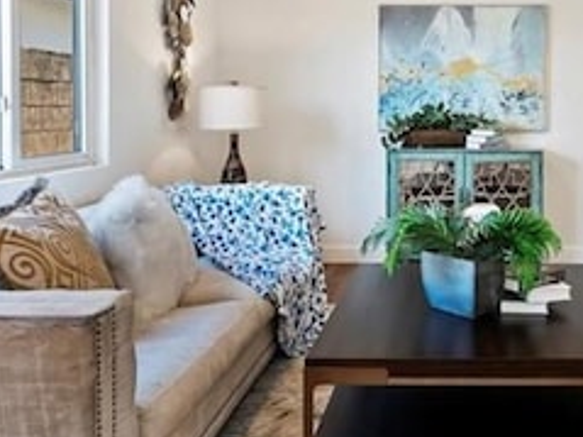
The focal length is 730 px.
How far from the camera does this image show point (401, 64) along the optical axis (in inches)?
208

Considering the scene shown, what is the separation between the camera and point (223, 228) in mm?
3548

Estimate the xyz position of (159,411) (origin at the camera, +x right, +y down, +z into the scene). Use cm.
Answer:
(-31, 48, 208)

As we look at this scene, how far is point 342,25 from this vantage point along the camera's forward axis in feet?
17.6

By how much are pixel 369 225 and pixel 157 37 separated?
202 centimetres

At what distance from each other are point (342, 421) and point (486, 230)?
30.8 inches

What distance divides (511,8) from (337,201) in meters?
1.93

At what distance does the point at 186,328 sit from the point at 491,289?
1.03m

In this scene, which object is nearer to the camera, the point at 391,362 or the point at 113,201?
the point at 391,362

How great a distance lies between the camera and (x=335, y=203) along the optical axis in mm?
5560

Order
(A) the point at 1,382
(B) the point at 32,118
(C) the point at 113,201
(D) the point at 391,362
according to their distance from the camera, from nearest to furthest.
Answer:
(A) the point at 1,382
(D) the point at 391,362
(C) the point at 113,201
(B) the point at 32,118

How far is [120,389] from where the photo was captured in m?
1.85

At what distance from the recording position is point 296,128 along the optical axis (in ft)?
18.2

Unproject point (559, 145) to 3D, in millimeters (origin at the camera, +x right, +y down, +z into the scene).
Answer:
(1985, -531, 5152)

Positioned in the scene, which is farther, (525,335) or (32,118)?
(32,118)

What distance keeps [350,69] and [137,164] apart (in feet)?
5.97

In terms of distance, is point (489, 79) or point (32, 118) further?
point (489, 79)

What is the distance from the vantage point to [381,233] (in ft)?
8.52

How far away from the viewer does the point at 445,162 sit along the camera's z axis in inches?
196

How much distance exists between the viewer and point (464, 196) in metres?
4.98

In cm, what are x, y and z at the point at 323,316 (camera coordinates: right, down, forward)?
(17, 45, 362)

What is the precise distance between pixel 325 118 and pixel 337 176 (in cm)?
45

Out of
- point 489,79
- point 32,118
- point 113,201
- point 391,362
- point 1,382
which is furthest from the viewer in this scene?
point 489,79
